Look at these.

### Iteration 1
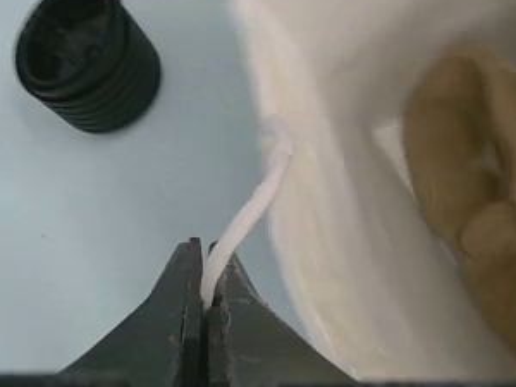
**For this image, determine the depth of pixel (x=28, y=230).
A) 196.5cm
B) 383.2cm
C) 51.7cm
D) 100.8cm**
C) 51.7cm

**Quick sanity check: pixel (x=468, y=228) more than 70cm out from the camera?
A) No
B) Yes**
A) No

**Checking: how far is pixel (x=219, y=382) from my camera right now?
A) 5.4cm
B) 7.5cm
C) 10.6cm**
B) 7.5cm


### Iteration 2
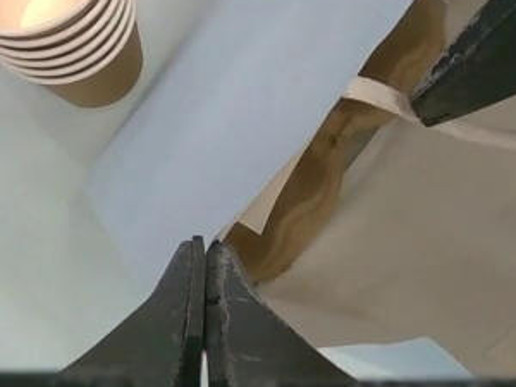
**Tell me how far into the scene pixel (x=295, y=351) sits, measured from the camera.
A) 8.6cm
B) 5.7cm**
A) 8.6cm

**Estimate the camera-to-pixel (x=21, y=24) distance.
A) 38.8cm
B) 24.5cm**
A) 38.8cm


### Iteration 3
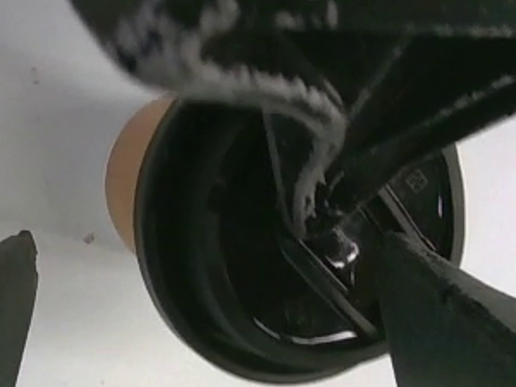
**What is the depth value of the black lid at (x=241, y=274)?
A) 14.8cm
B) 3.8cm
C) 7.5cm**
A) 14.8cm

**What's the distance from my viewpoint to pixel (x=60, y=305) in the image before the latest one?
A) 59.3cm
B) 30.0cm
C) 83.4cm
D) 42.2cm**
D) 42.2cm

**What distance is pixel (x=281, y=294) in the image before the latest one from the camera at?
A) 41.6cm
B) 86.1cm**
A) 41.6cm

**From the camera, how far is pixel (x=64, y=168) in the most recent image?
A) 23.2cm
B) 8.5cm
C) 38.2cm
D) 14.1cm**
A) 23.2cm

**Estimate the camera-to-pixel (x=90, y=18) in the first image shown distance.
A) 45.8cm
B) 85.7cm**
A) 45.8cm

